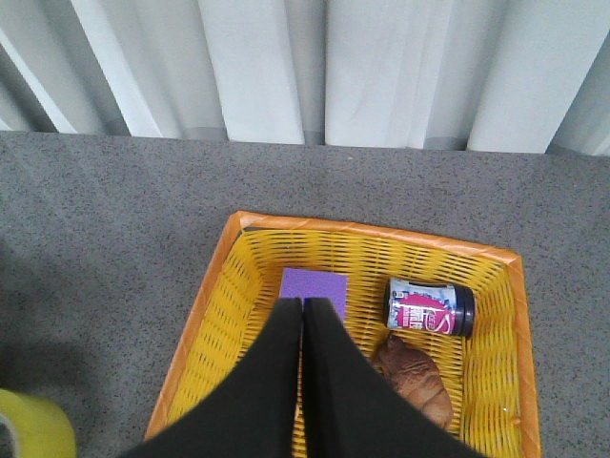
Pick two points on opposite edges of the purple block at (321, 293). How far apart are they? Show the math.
Actual size ≈ 5.9 cm
Edge pixels: (282, 287), (346, 298)
Apparent size = √((346 − 282)² + (298 − 287)²) = 65 px
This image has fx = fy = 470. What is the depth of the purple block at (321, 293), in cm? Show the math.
Distance = focal length × actual size ÷ apparent size = 470 × 5.9 ÷ 65 = 42.7 cm
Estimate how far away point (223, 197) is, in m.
0.571
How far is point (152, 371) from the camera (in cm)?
45.7
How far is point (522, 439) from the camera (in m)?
0.356
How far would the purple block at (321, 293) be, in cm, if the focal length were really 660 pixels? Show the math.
Distance = focal length × actual size ÷ apparent size = 660 × 5.9 ÷ 65 = 59.9 cm
